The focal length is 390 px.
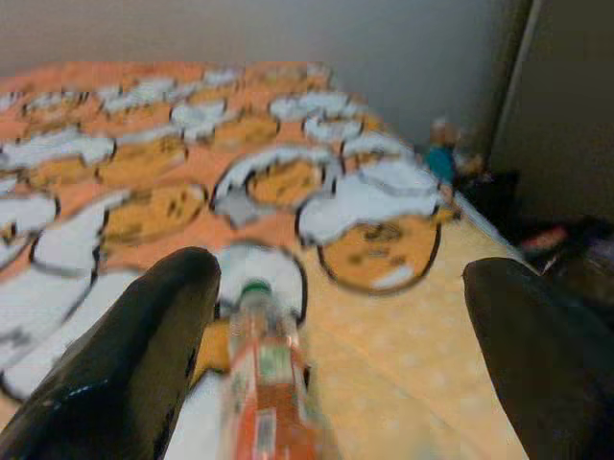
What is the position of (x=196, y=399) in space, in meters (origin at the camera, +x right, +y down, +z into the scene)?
(-0.078, 0.118, 0.270)

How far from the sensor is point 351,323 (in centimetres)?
32.1

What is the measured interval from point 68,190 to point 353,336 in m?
0.458

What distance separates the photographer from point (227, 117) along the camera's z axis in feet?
2.434

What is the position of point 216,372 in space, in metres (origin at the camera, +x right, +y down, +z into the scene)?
(-0.069, 0.105, 0.287)

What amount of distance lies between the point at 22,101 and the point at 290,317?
0.897 m

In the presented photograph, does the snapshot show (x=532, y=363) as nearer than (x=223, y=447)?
Yes

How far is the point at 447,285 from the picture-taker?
350mm

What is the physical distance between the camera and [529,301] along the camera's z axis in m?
0.078

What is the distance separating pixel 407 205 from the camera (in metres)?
0.458

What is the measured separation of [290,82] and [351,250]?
627mm

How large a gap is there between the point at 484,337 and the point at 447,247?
0.314 m

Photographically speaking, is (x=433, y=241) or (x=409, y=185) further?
(x=409, y=185)

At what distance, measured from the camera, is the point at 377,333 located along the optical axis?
31.2cm

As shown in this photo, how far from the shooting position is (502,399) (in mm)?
86

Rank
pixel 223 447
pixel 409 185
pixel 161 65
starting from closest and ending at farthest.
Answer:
1. pixel 223 447
2. pixel 409 185
3. pixel 161 65

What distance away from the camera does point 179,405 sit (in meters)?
0.083

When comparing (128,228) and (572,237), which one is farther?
(572,237)

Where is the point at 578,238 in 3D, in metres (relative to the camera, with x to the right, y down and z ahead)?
(0.620, 0.021, 0.897)

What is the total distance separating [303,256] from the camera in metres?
0.390

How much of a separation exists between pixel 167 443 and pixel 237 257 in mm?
321

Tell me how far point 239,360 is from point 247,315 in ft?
0.179

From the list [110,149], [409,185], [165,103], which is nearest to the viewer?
[409,185]
